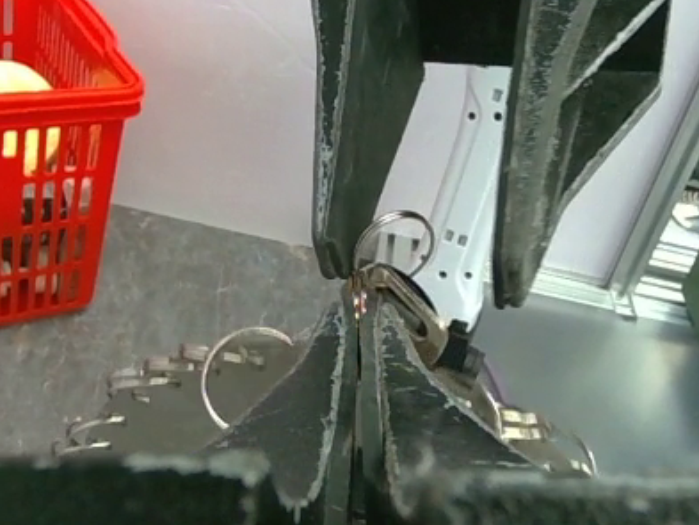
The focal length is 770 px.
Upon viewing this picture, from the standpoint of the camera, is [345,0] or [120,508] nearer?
[120,508]

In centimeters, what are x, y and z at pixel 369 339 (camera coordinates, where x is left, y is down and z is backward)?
(-0.3, 1.2, -12.3)

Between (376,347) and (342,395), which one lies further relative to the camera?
(376,347)

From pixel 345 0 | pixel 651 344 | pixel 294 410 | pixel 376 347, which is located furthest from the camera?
pixel 651 344

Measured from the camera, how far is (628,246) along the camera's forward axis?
887 millimetres

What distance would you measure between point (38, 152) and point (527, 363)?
1.647ft

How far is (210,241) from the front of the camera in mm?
859

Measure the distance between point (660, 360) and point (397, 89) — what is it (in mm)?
752

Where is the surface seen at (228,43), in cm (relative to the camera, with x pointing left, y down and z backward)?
(12.9, -23.5, -81.6)

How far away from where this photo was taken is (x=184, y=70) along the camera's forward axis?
0.840 meters

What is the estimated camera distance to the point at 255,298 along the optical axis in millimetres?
797

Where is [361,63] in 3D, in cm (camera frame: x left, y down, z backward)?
(-0.2, -3.8, -14.4)

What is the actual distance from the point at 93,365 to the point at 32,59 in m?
0.345

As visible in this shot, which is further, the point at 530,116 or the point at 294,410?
the point at 530,116

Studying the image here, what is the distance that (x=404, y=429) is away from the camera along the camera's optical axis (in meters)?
0.087

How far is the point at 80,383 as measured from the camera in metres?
0.664

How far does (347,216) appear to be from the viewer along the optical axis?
5.80 inches

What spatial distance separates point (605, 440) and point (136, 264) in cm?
49.7

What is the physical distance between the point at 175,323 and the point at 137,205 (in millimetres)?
218

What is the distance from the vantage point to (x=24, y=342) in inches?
27.02

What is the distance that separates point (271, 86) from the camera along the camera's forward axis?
32.99 inches

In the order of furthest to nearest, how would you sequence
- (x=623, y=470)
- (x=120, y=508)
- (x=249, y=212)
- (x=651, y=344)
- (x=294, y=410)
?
(x=249, y=212) > (x=651, y=344) > (x=623, y=470) > (x=294, y=410) > (x=120, y=508)

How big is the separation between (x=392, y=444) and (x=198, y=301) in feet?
2.323
